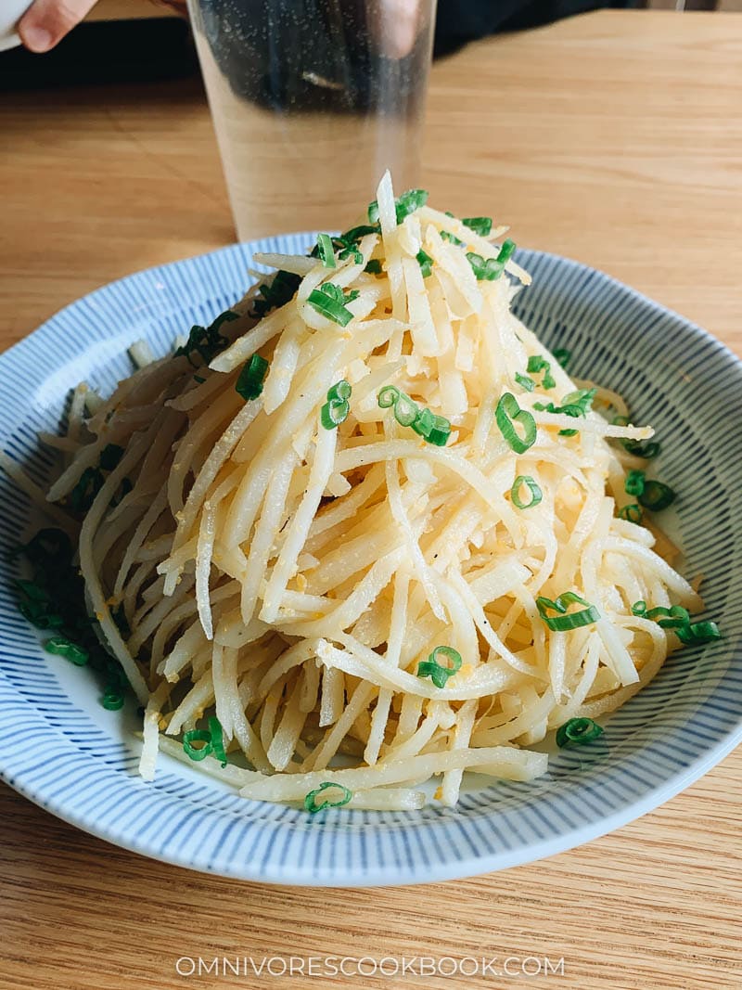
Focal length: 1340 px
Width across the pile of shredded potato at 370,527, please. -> ~14.0 cm
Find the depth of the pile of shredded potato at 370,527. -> ~32.2 cm
